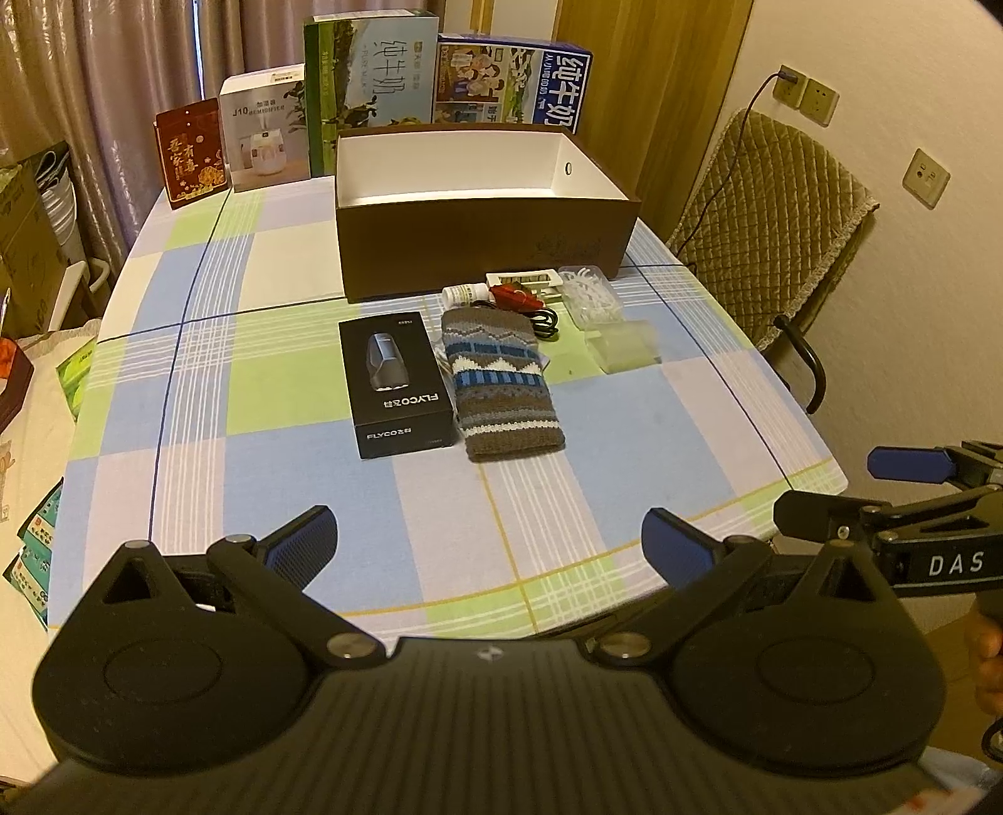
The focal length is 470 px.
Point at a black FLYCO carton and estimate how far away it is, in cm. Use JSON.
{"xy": [402, 409], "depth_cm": 35.9}
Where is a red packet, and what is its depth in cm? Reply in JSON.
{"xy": [189, 142], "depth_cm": 53.5}
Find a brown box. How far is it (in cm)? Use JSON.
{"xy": [437, 205], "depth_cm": 43.4}
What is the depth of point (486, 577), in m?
0.328
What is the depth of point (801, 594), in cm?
6.4
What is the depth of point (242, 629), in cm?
5.7
